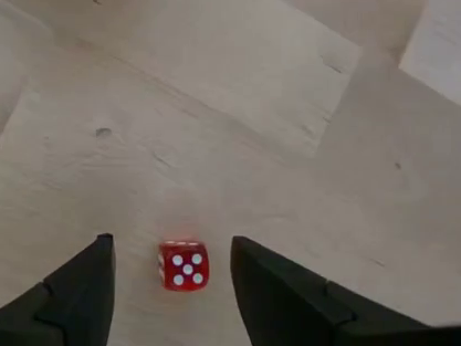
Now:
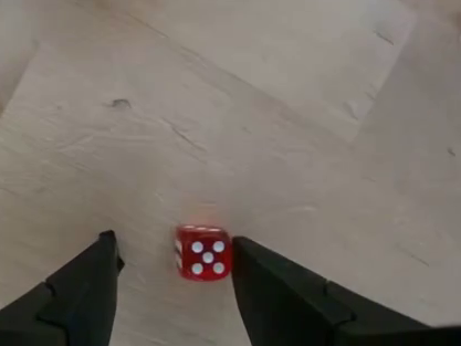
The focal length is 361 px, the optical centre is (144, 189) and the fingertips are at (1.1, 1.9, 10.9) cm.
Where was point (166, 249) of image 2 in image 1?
[149, 262]
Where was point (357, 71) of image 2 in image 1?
[312, 97]
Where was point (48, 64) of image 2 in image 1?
[35, 99]
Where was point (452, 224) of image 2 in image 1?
[407, 231]
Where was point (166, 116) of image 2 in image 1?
[145, 142]
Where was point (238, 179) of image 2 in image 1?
[212, 196]
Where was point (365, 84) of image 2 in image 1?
[319, 108]
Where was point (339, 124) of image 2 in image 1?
[299, 143]
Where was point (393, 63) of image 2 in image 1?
[343, 90]
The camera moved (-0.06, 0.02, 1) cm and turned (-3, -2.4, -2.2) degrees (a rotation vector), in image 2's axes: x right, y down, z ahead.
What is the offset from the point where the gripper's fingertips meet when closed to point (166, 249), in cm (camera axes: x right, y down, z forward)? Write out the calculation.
In image 1: (149, 262)
Lens distortion: small
Without the rotation = (149, 262) rotated by (3, 2.4, 2.2) degrees = (162, 243)
Shift in y = 243 − 249 = -6 px, too small to triangulate
Depth by eye ≈ 10.6 cm
Right of the camera = (x − centre x) × depth ÷ focal length = (166 − 144) × 10.6 ÷ 361 = 0.6 cm
Down from the camera = (y − centre y) × depth ÷ focal length = (249 − 189) × 10.6 ÷ 361 = 1.8 cm
From the fingertips = (right, down, depth) − fingertips = (0.6, 1.8, 10.6) − (1.1, 1.9, 10.9) = (-0.5, -0.1, -0.3) cm
Between the fingers? yes
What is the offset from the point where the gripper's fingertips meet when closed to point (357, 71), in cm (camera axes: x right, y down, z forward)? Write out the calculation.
In image 1: (312, 97)
Lens distortion: small
Without the rotation = (312, 97) rotated by (3, 2.4, 2.2) degrees = (337, 81)
Shift in x = 337 − 357 = -20 px
Pixels from centre = 337 − 144 = 193 px
Depth = (focal length × move right − pixels from centre × move ahead) ÷ shift = (361 × (-0.06) − 193 × 1) ÷ (-20) = (-21.66 − 193) ÷ (-20) = -214.66 ÷ (-20) = 10.7 cm
Right of the camera = (x − centre x) × depth ÷ focal length = (357 − 144) × 10.7 ÷ 361 = 6.3 cm
Down from the camera = (y − centre y) × depth ÷ focal length = (71 − 189) × 10.7 ÷ 361 = -3.5 cm
From the fingertips = (right, down, depth) − fingertips = (6.3, -3.5, 10.7) − (1.1, 1.9, 10.9) = (5.2, -5.4, -0.2) cm
Between the fingers? no
